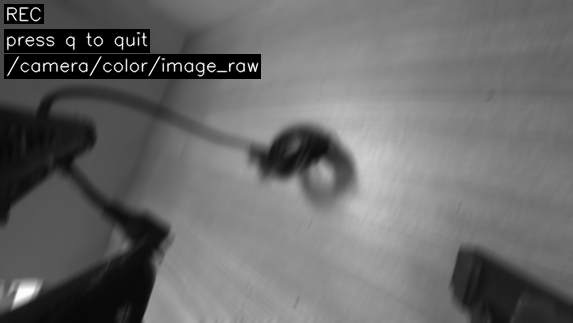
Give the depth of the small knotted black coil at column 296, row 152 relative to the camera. I'd estimate 412 mm.
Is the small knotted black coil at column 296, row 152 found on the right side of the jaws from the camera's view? no
